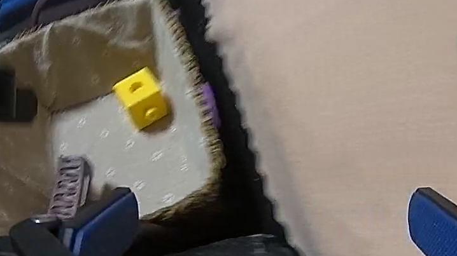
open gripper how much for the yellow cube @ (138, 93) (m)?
I'd estimate 0.037 m.
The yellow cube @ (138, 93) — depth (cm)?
About 42.4 cm from the camera.
